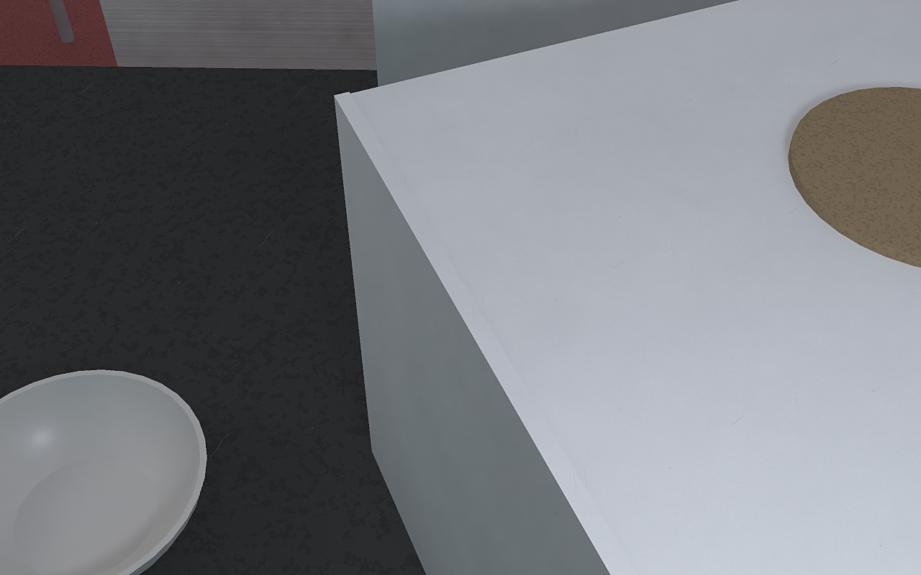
Could you estimate how far point (365, 134) is from the camera?
Answer: roughly 34.7 cm
depth of point (247, 210)
Answer: roughly 64.3 cm
What distance separates point (609, 53) from the camera?
Answer: roughly 38.1 cm
